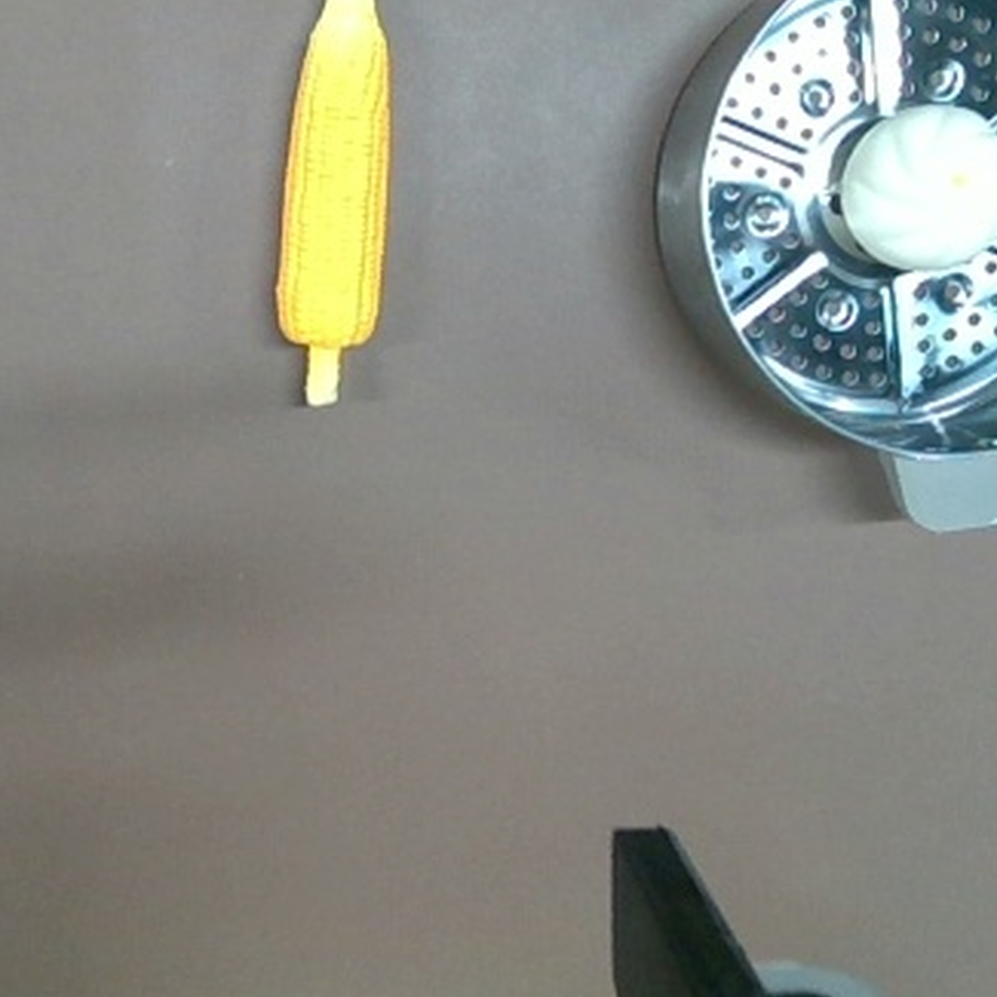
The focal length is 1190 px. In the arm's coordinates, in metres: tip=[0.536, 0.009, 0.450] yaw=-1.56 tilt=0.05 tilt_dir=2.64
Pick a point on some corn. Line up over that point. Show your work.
Corn: at (342, 124)
Where the gripper would land: (334, 399)
Gap right in the picture: about 0.005 m
Gap up in the picture: about 0.133 m
Picture right, in the arm's axes = (cos(yaw), sin(yaw)) = (cos(-1.56), sin(-1.56)) = (0.011, -1.000)
Picture up, in the arm's axes = (-sin(yaw), cos(yaw)) = (1.000, 0.011)
Move = gap right * picture right + gap up * picture up = 0.005 * (0.011, -1.000) + 0.133 * (1.000, 0.011) = (0.133, -0.004) m
New position = tip + move = (0.536, 0.009) + (0.133, -0.004) = (0.669, 0.005) m
Length of the move = sqrt(0.133^2 + (-0.004)^2) = 0.133 m
Lined up already (within 0.02 m)? 0.133 >= 0.02, so no
